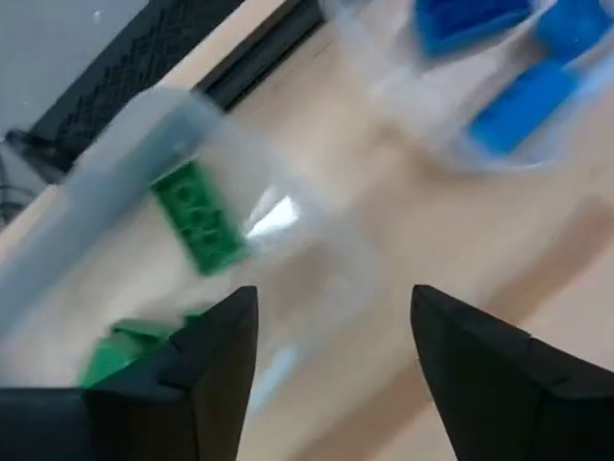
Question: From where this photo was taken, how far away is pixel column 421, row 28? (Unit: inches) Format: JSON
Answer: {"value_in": 9.5}

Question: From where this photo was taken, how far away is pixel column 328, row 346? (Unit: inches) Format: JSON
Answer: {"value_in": 10.4}

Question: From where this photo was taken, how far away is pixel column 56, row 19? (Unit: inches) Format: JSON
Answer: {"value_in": 44.9}

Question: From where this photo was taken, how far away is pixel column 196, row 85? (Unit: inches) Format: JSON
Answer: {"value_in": 9.8}

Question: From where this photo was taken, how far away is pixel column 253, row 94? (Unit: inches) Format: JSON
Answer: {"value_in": 10.5}

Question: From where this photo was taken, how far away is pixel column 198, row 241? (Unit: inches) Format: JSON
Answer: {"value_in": 9.5}

